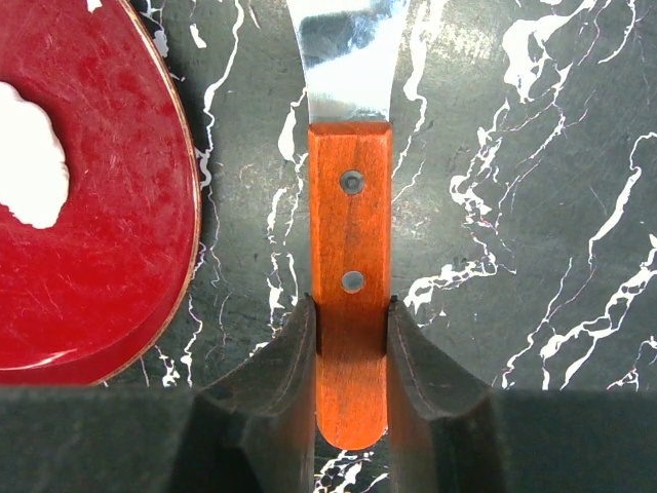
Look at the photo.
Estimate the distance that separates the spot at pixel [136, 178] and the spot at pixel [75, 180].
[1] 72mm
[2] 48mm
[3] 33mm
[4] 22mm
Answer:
3
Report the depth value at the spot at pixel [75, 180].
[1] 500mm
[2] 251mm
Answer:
2
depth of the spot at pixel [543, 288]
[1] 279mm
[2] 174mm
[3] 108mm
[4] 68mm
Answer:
1
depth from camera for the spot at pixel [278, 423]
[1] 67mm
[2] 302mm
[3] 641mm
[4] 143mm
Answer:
1
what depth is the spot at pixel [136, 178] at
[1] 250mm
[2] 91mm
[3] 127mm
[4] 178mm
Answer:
1
